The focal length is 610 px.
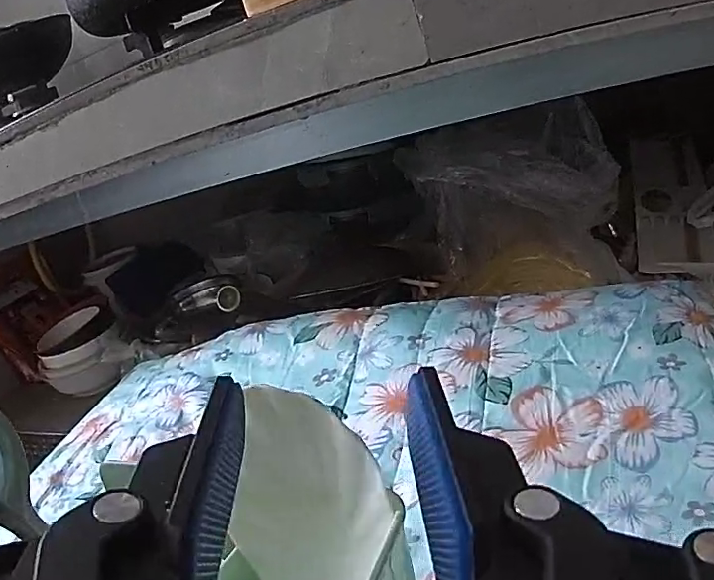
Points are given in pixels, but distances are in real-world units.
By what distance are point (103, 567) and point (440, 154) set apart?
539 millimetres

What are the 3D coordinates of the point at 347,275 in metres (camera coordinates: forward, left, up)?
(0.741, 0.011, 0.018)

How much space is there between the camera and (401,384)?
411 millimetres

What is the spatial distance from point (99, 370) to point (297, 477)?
80.6 cm

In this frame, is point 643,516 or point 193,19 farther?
point 193,19

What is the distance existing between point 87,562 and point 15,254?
117.8 centimetres

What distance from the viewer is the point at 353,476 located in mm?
163

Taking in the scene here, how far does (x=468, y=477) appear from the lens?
89 millimetres

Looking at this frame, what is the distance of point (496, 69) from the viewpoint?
15.50 inches

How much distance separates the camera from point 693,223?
23.43 inches

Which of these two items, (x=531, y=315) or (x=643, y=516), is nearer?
(x=643, y=516)

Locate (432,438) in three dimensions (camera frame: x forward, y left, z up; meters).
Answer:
(0.101, -0.013, -0.025)

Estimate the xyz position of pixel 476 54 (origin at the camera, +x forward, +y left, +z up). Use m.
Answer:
(0.364, -0.078, 0.149)

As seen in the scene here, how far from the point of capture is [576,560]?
6.9cm

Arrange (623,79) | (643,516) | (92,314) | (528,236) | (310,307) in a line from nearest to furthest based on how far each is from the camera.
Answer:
(643,516) < (623,79) < (528,236) < (310,307) < (92,314)

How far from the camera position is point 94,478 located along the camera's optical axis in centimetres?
43.2

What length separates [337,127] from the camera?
45.2cm

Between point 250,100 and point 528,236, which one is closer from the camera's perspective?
point 250,100

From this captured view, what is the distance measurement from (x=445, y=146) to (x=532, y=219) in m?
0.114

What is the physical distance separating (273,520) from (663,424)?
23.7 centimetres

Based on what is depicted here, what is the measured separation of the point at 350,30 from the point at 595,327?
260 millimetres

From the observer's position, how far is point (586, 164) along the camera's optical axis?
0.511m

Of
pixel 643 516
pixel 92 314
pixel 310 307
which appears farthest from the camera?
pixel 92 314
